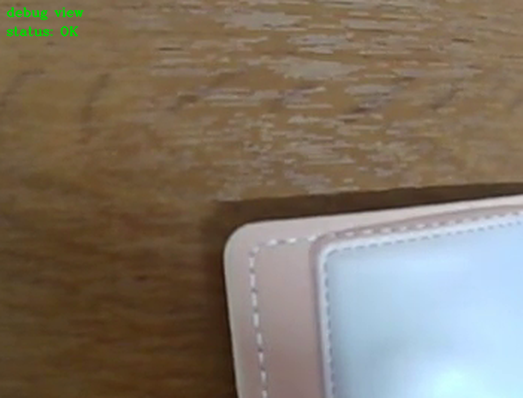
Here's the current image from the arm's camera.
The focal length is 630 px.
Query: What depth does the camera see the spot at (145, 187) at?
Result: I'd say 3.5 inches.
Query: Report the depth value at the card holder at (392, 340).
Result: 3.6 inches.
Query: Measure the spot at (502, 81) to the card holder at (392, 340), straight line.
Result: It's about 1.9 inches.
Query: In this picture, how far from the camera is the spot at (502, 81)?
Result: The depth is 4.0 inches.
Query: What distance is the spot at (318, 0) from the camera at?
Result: Maybe 3.7 inches.
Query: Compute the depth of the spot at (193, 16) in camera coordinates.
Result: The camera is 3.5 inches from the spot at (193, 16).
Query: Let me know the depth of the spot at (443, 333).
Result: It's roughly 3.7 inches from the lens.
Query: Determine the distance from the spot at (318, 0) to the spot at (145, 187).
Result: Looks like 1.5 inches.
